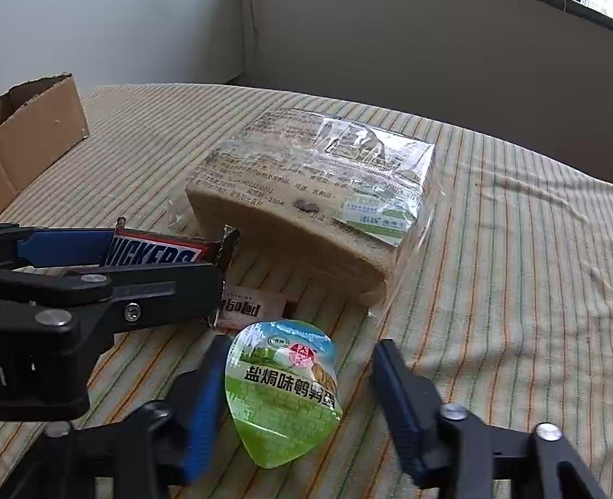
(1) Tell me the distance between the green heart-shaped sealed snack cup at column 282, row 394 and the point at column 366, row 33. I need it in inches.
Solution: About 26.5in
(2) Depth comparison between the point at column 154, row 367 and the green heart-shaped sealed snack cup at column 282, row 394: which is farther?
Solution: The point at column 154, row 367
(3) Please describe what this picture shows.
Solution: A green snack pack with Chinese writing, a Snickers bar and a brown package in clear plastic are on a striped cloth, with dark robot gripper parts at the left and bottom and part of a cardboard box at the left edge.
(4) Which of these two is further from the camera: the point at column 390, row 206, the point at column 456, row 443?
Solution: The point at column 390, row 206
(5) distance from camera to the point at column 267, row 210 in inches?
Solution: About 5.3in
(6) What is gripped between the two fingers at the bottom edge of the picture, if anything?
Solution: Nothing, the fingers are apart
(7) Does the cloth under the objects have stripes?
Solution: Yes, thin colored stripes
